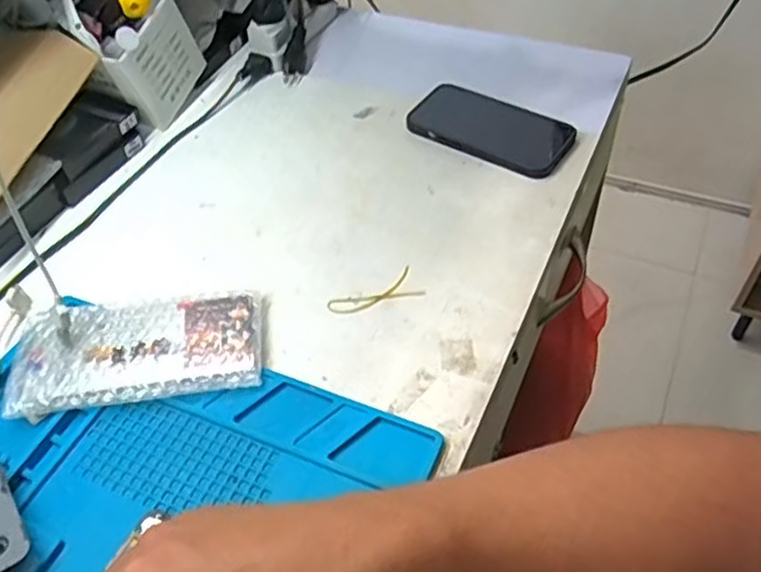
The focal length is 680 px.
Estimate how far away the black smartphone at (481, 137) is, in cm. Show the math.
Edges: (418, 104), (564, 156)
Actual size across the line of sight ~ 14.8 cm
Size in the image = sqrt((564 - 418)**2 + (156 - 104)**2) = 155 px
Distance from the camera = focal length * actual size / size in the image = 680 * 14.8 / 155 = 64.9 cm
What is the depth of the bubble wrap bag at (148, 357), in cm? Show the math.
Edges: (9, 372), (263, 331)
Actual size across the line of sight ~ 18.5 cm
Size in the image = sqrt((263 - 9)**2 + (372 - 331)**2) = 257 px
Distance from the camera = focal length * actual size / size in the image = 680 * 18.5 / 257 = 48.9 cm
